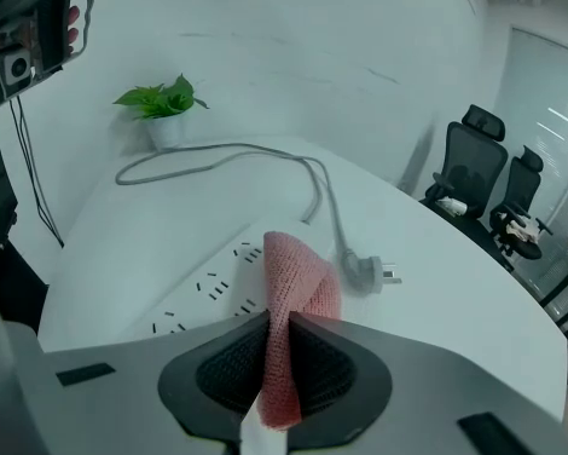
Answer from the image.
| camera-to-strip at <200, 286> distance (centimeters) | 12.7 |
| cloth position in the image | <293, 286> |
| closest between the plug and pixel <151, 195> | plug |
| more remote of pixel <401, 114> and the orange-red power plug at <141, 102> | no orange-red power plug visible |
